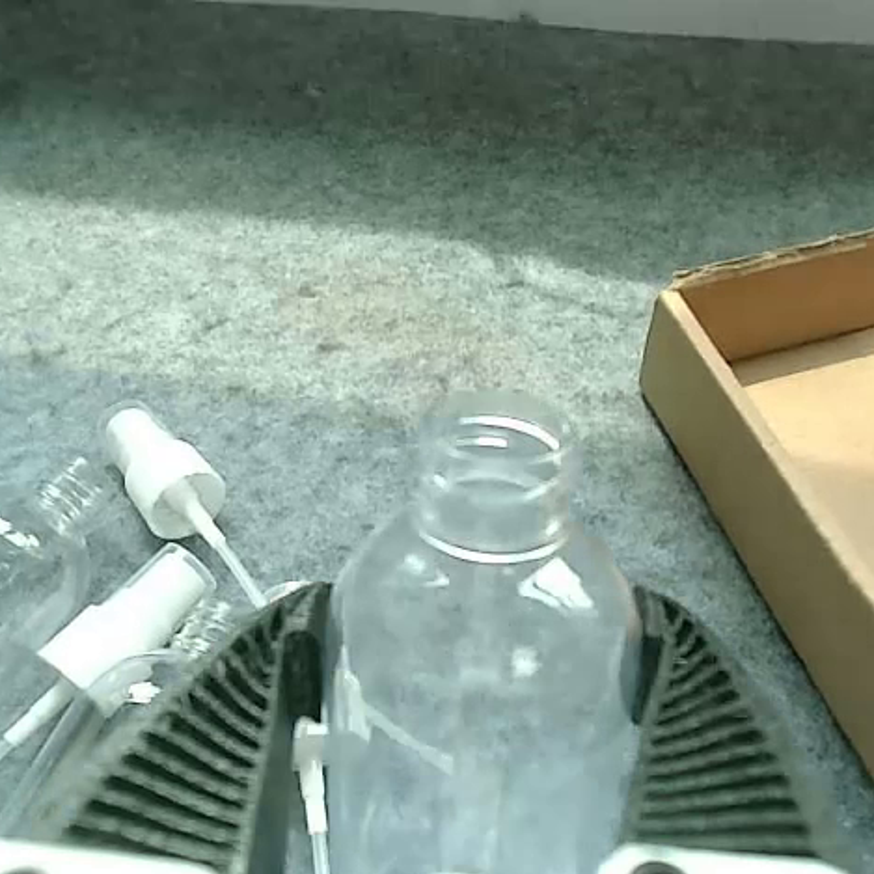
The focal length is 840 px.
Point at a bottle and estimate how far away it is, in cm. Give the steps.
Location: (487, 628)
Edges: (330, 640), (638, 650)
Size in the image = sqrt((638 - 330)^2 + (650 - 640)^2) = 308 px
Real size: about 4.2 cm
Distance from the camera = focal length * real size / size in the image = 840 * 4.2 / 308 = 11.5 cm
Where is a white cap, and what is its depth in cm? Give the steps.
Location: (151, 457)
Edges: (128, 493), (185, 442)
Size in the image = sqrt((185 - 128)^2 + (493 - 442)^2) = 76 px
Real size: about 2.1 cm
Distance from the camera = focal length * real size / size in the image = 840 * 2.1 / 76 = 23.2 cm
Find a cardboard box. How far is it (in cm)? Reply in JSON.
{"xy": [826, 423], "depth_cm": 26.2}
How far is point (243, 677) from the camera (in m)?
0.10
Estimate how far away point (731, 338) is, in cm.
26.5
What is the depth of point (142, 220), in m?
0.32
